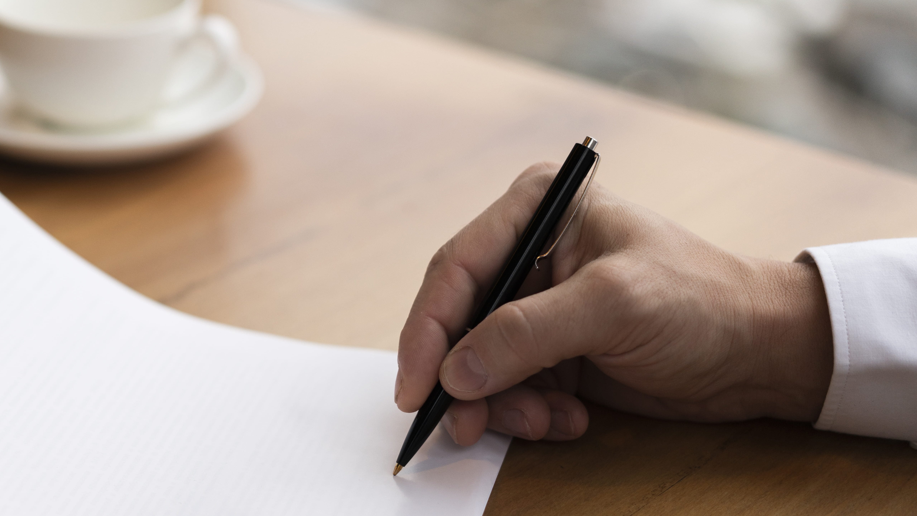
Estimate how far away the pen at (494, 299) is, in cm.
73.4
